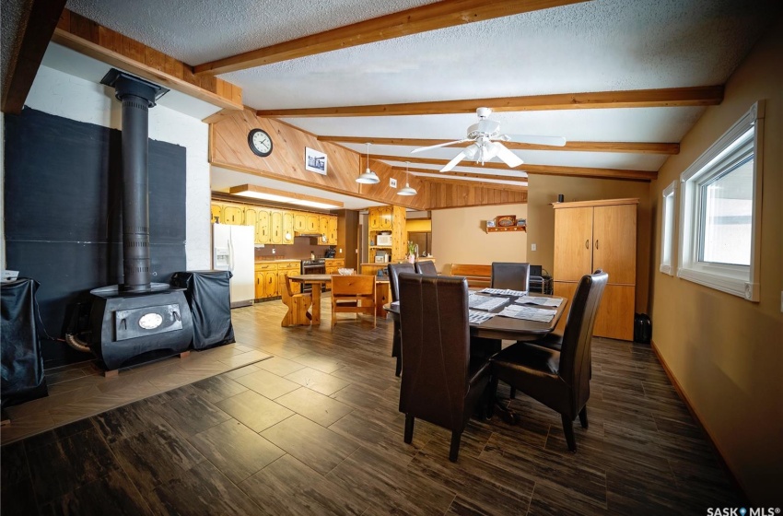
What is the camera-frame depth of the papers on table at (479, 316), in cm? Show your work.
Opposite edges: (468, 311), (493, 315)
Real size parallel to the image plane ≈ 17.6 cm
Size in the image = √((493 - 468)² + (315 - 311)²) = 25 px
Focal length ≈ 300 px
Depth = focal length × real size / size in the image = 300 × 17.6 / 25 = 211.2 cm
